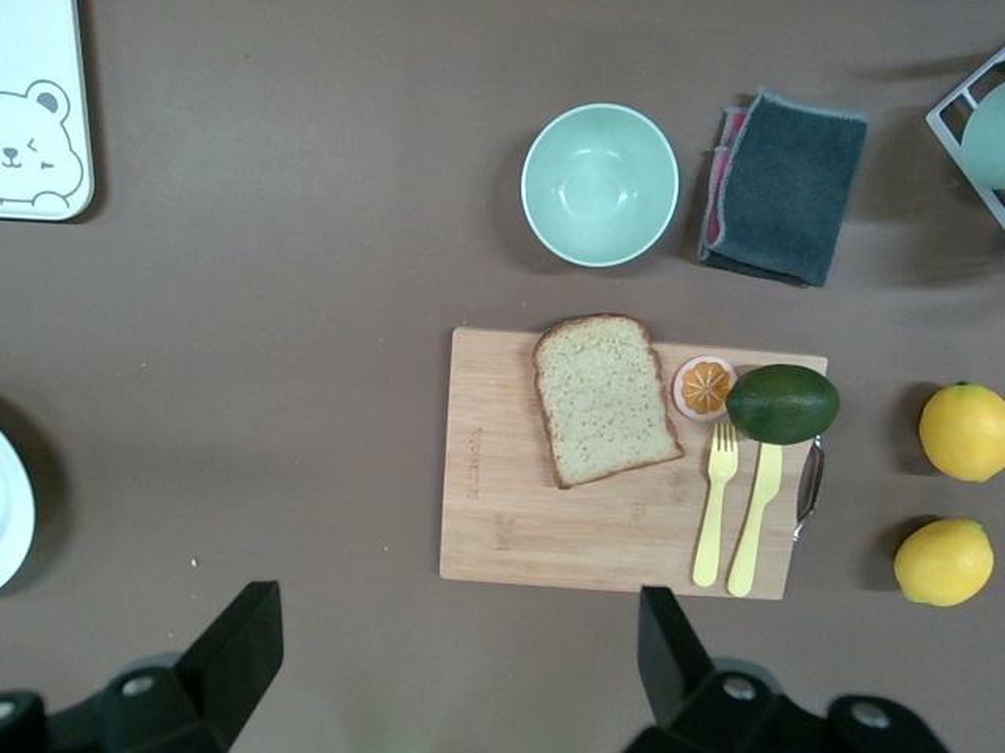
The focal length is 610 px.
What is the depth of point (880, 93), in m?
0.50
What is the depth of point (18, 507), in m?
0.54
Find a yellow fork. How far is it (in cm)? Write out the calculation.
Pixel: (716, 502)
Edge pixels: (704, 585), (728, 423)
Span in pixels = √((728 - 704)² + (585 - 423)²) = 164 px
Actual span ≈ 15.7 cm
Depth = focal length × actual span / span in pixels = 610 × 15.7 / 164 = 58.4 cm
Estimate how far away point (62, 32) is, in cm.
49.0
